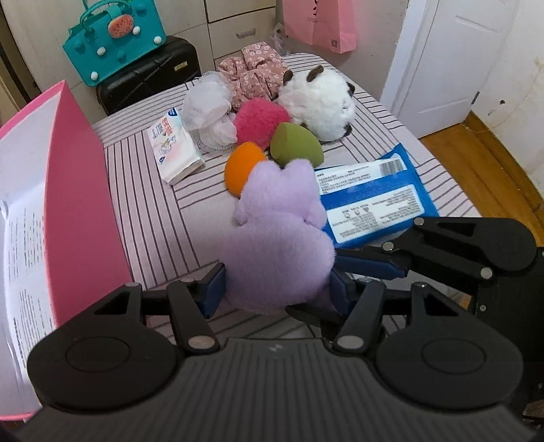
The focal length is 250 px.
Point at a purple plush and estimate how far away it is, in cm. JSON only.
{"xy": [277, 244], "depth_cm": 12.5}
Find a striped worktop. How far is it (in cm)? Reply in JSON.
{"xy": [149, 217], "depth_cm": 21.5}
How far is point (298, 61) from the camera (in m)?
0.352
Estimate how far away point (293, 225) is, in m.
0.129
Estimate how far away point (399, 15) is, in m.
0.482
